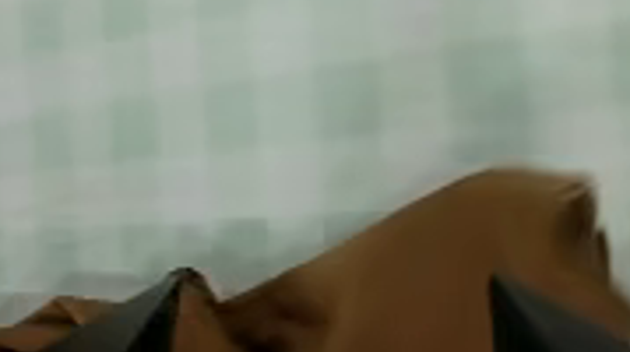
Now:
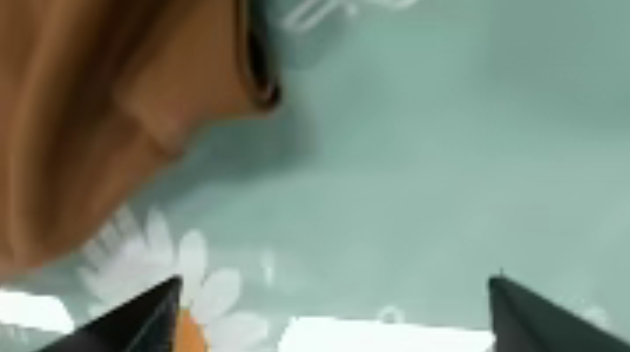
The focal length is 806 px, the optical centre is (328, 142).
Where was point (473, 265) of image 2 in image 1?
out of view
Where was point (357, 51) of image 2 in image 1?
out of view
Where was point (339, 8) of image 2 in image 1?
out of view
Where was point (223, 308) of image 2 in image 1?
out of view
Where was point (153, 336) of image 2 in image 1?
on the gripper
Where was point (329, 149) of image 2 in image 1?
out of view
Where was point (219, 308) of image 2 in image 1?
out of view
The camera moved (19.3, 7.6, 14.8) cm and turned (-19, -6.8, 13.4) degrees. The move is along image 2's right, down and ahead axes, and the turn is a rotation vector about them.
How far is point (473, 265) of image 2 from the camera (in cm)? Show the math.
Match in image 1: out of view, so can't triangulate
Estimated depth ~ 23.4 cm
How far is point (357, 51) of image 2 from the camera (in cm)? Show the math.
Match in image 1: out of view, so can't triangulate
Estimated depth ~ 23.4 cm
